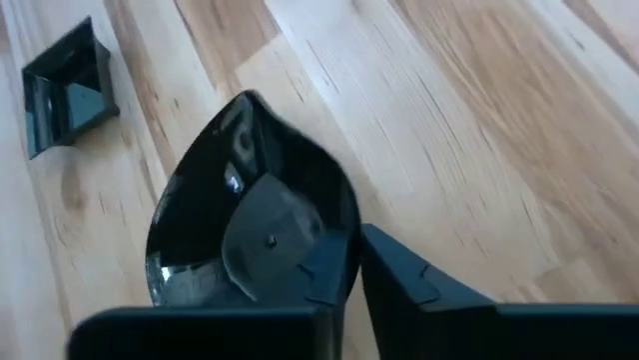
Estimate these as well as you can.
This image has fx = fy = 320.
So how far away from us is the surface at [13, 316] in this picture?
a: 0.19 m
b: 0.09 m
a

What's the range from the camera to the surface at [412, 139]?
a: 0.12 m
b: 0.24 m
a

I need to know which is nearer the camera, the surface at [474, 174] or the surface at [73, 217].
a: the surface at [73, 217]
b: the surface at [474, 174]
b

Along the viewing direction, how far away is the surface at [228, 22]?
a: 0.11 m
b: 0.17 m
b

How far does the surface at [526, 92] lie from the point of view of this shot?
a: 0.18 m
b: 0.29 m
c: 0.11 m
c

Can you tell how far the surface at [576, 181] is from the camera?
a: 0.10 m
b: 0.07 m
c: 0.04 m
a

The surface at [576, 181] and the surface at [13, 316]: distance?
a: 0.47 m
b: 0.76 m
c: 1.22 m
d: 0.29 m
d

